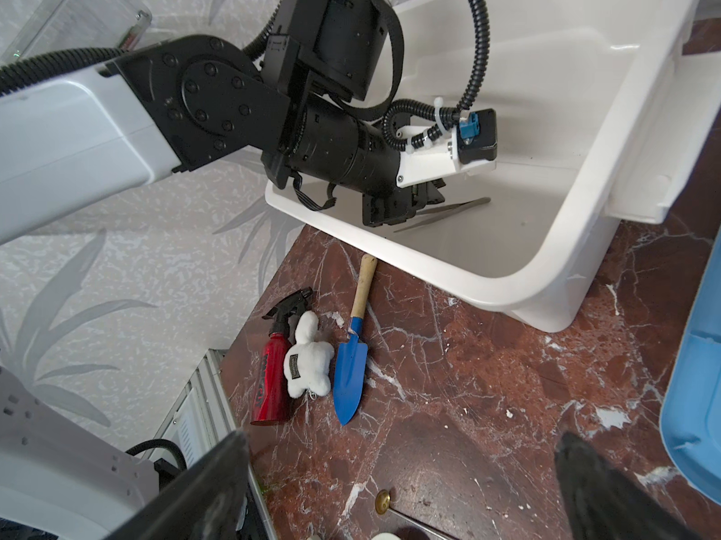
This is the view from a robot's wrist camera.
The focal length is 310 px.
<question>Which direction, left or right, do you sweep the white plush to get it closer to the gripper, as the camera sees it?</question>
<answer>right</answer>
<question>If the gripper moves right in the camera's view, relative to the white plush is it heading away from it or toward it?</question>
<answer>away from it</answer>
